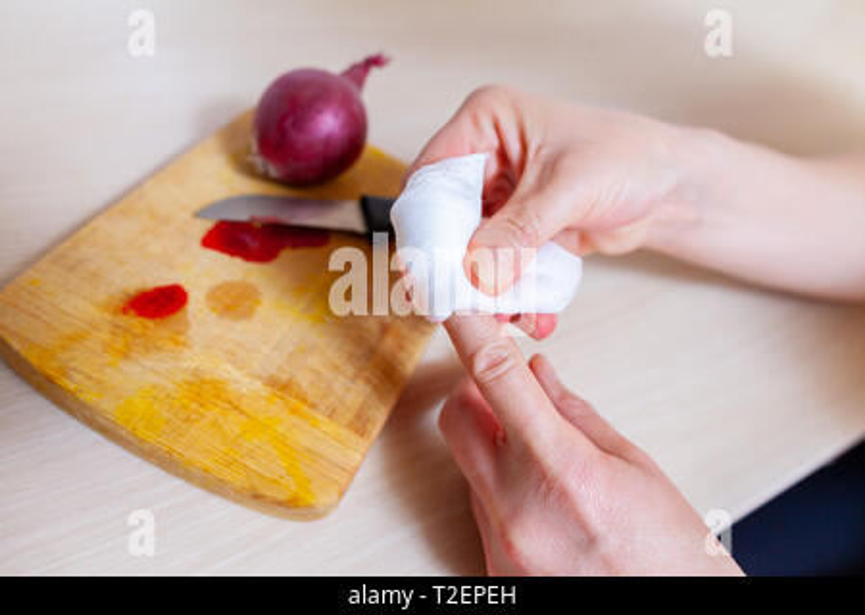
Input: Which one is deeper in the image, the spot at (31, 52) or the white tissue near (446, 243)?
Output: The spot at (31, 52).
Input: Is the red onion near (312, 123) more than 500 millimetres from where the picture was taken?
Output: Yep.
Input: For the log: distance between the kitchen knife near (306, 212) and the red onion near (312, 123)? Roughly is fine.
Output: Approximately 50 millimetres.
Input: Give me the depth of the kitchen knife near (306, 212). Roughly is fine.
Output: Approximately 604 millimetres.
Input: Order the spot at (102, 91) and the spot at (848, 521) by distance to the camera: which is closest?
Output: The spot at (848, 521).
